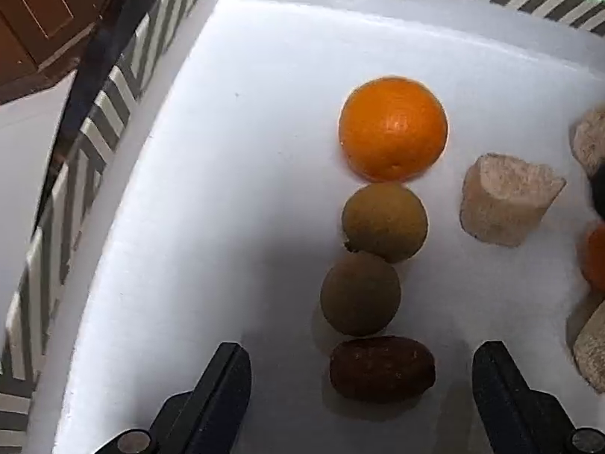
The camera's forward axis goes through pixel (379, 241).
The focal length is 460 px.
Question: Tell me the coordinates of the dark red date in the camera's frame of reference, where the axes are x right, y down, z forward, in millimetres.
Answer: (5, 36, 117)

